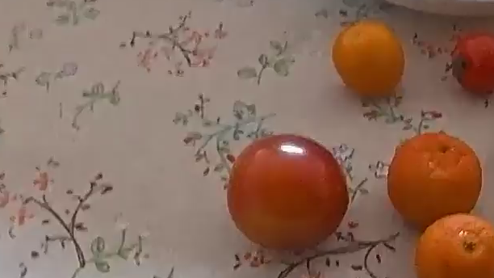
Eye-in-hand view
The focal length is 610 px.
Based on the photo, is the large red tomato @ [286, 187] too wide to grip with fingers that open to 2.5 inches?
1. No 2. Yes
1
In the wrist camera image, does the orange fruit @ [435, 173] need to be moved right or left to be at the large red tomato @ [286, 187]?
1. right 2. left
2
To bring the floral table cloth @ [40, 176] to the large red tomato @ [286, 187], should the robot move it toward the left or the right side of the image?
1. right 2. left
1
